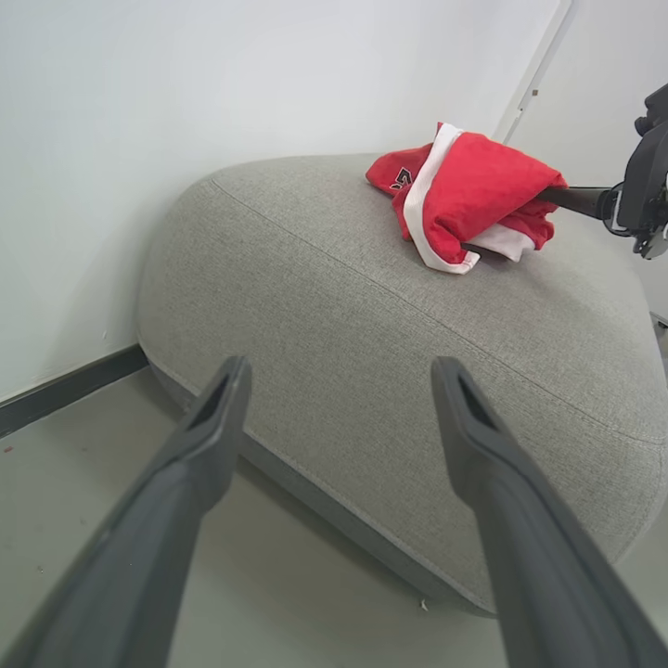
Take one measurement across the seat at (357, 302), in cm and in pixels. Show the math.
True span ≈ 52.8 cm
Endpoints: (194, 184), (655, 518)
Span in the image = √((655 − 194)² + (518 − 184)²) = 569 px
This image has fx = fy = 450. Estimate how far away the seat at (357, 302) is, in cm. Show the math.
Depth = focal length × true span ÷ span in the image = 450 × 52.8 ÷ 569 = 41.8 cm
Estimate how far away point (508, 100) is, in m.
1.686
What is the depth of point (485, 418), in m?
0.093
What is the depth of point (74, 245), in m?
0.440
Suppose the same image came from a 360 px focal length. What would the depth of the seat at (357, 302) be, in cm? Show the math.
Depth = focal length × true span ÷ span in the image = 360 × 52.8 ÷ 569 = 33.4 cm
